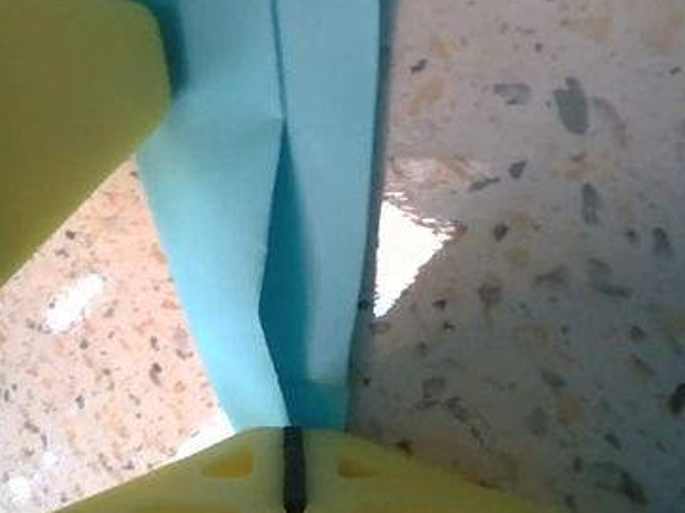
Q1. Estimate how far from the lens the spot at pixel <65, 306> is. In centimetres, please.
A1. 12.4 centimetres

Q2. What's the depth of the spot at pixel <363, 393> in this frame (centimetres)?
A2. 9.4 centimetres

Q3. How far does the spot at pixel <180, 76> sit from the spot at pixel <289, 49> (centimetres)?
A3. 1.7 centimetres

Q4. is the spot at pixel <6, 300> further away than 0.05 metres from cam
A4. yes

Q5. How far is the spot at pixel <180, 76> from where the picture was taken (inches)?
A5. 3.6 inches

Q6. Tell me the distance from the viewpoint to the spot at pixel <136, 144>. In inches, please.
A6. 3.4 inches

